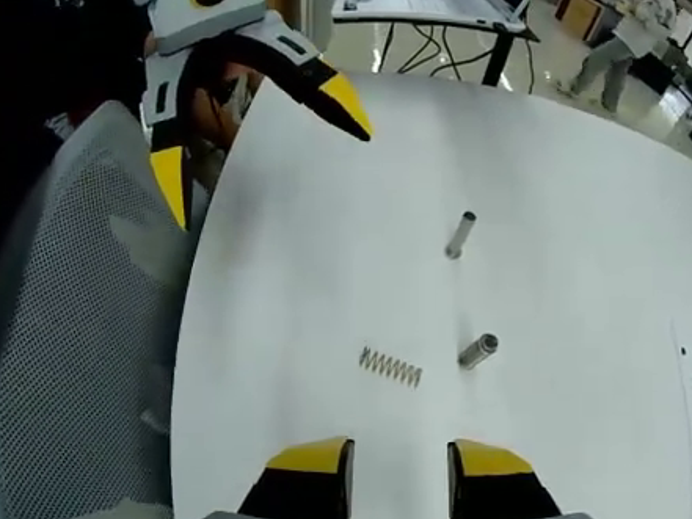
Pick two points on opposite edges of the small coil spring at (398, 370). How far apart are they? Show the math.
True size ≈ 5.2 cm
Endpoints: (362, 356), (420, 379)
Size in the image = sqrt((420 - 362)^2 + (379 - 356)^2) = 62 px
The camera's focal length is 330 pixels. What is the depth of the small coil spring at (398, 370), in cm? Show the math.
Distance = focal length * true size / size in the image = 330 * 5.2 / 62 = 27.7 cm
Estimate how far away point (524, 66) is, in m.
2.178
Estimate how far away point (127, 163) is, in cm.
21.7
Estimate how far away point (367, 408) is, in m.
0.255
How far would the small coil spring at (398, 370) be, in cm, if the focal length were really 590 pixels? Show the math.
Distance = focal length * true size / size in the image = 590 * 5.2 / 62 = 49.5 cm
